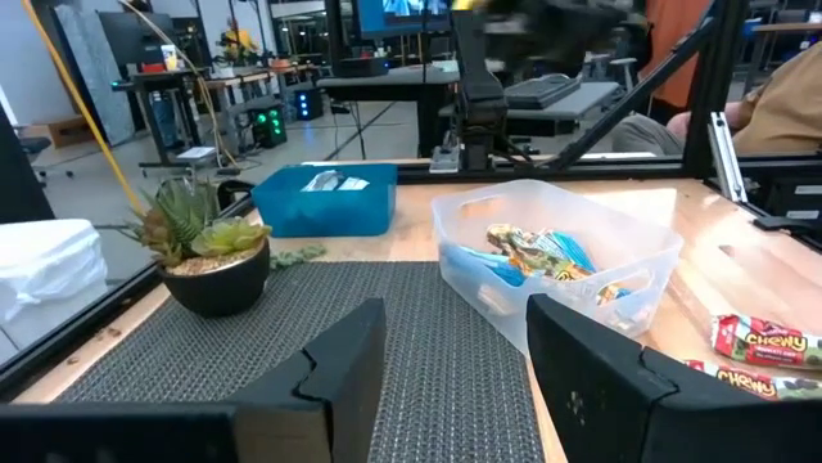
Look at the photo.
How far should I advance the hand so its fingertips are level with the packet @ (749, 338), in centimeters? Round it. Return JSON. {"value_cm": 17}
